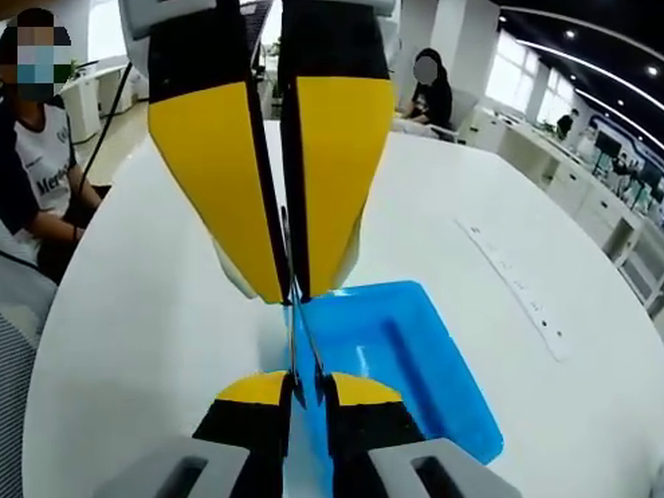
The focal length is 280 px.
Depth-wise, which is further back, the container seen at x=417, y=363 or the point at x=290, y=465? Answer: the container seen at x=417, y=363
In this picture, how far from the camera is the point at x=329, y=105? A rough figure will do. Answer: 2 in
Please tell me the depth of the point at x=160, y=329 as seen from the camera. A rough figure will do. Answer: 8 in
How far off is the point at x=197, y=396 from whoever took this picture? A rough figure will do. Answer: 7 in
